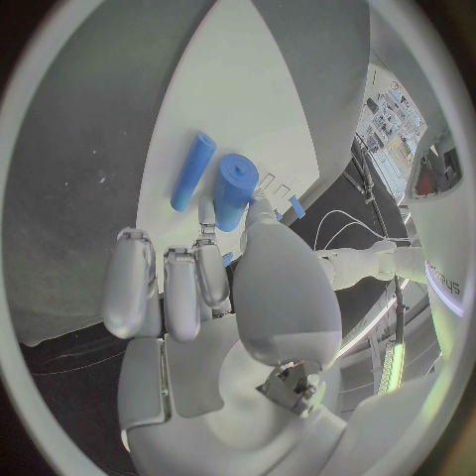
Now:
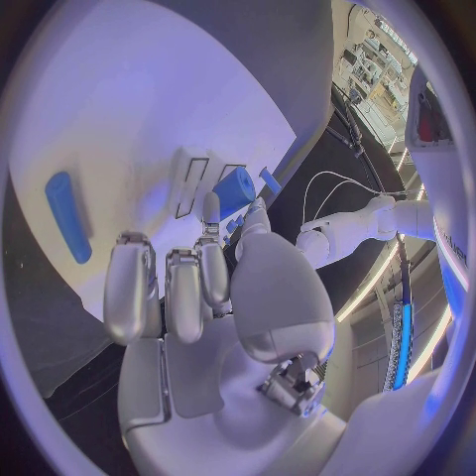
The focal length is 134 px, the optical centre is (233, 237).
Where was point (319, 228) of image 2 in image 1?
[328, 258]
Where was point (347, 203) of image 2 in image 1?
[354, 243]
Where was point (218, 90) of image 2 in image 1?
[294, 133]
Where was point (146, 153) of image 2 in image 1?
[250, 153]
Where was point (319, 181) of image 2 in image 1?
[332, 219]
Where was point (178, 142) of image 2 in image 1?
[265, 155]
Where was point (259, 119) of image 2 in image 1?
[304, 157]
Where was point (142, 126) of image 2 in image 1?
[257, 136]
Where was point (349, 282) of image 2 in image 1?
[347, 320]
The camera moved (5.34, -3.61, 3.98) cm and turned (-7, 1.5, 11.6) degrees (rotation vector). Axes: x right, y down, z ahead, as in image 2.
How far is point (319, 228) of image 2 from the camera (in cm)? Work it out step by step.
In image 1: (328, 258)
Lens distortion: too large to triangulate
Depth ≈ 31.8 cm
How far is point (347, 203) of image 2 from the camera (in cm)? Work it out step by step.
In image 1: (354, 243)
Lens distortion: too large to triangulate
Depth ≈ 54.7 cm
